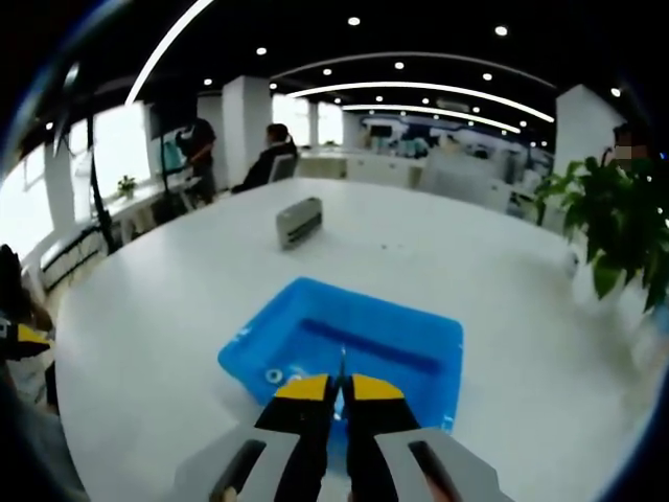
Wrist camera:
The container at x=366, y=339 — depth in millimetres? 215
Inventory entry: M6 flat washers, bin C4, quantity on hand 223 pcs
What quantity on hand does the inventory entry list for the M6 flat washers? 223 pcs
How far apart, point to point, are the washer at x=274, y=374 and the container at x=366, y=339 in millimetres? 98
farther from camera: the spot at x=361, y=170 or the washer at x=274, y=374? spot at x=361, y=170
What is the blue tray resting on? A white table
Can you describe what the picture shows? A black gripper with yellow-marked tips reaches over a blue tray on a white table, with people, windows and leafy plants in a bright office behind.
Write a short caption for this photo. Gripper over a tray in an office
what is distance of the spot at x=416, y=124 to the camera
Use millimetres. 4161
